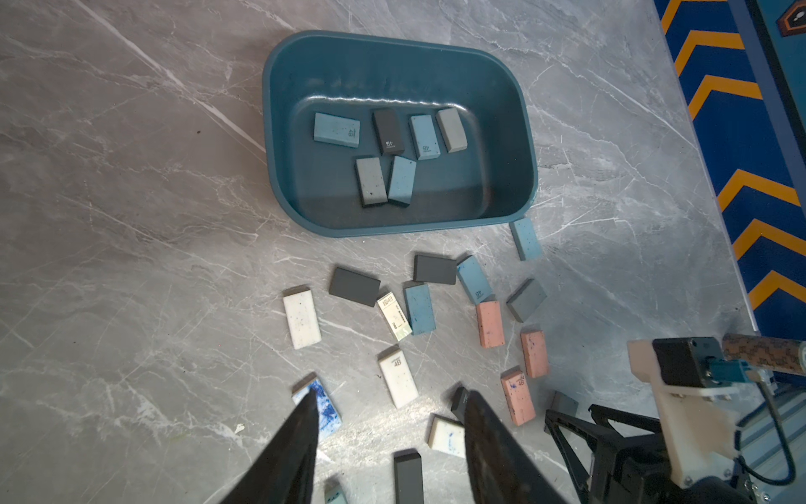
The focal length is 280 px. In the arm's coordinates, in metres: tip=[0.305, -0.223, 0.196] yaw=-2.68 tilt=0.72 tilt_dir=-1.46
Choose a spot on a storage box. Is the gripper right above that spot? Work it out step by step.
Storage box: pixel (384, 70)
Going straight down, the gripper lands at: (338, 343)
Gap right in the image ≈ 0.031 m
Gap up in the image ≈ 0.245 m
Image right, in the arm's axes = (cos(yaw), sin(yaw)) = (cos(-2.68), sin(-2.68)) = (-0.895, -0.445)
Image up, in the arm's axes = (-sin(yaw), cos(yaw)) = (0.445, -0.895)
Move = gap right * image right + gap up * image up = 0.031 * (-0.895, -0.445) + 0.245 * (0.445, -0.895) = (0.081, -0.233) m
Target = tip + move = (0.305, -0.223) + (0.081, -0.233) = (0.386, -0.456) m
Distance to move = sqrt(0.081^2 + (-0.233)^2) = 0.247 m
Lined up (within 0.02 m)? 0.247 >= 0.02, so no
